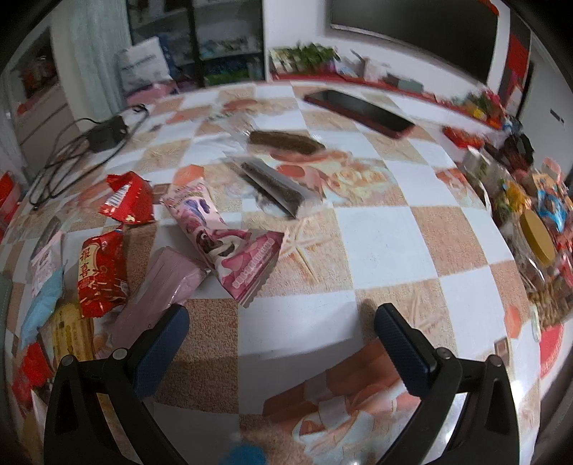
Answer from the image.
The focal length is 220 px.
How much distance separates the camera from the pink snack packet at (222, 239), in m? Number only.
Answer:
0.110
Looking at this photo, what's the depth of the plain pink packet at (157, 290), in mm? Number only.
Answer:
101
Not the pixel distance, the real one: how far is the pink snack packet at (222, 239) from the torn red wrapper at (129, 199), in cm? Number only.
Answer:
8.4
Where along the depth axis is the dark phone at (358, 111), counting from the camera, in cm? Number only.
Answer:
24.0
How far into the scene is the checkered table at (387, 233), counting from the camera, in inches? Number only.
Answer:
5.4
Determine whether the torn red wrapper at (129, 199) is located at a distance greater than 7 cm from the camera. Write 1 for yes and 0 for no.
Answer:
1
